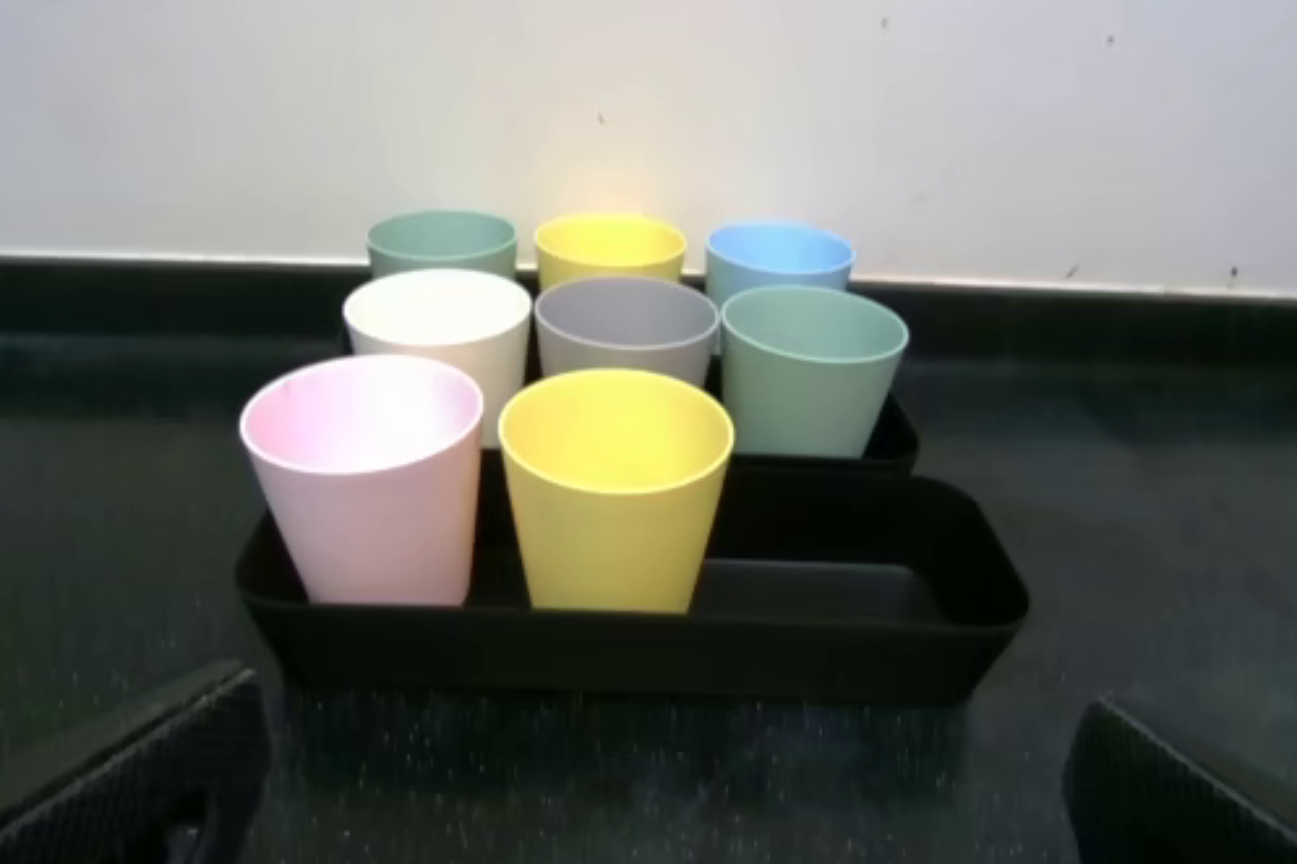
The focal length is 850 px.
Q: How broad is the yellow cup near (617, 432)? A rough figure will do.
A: around 6 cm
